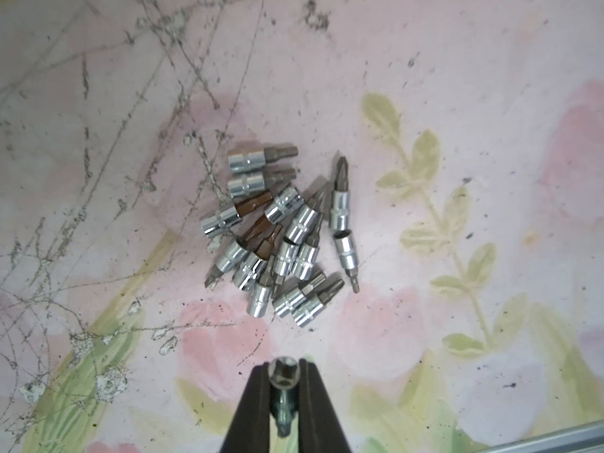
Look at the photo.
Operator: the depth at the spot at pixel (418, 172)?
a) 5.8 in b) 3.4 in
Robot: a)
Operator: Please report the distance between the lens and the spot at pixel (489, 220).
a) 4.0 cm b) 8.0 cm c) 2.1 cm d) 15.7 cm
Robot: d)
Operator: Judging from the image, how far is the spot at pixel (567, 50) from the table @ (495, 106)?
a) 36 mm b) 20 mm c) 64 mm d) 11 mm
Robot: a)
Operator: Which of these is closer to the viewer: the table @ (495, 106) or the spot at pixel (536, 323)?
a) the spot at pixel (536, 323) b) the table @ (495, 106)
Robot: b)
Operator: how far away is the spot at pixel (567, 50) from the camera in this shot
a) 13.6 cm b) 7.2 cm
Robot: a)
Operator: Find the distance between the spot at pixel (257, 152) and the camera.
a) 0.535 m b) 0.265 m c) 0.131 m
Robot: c)
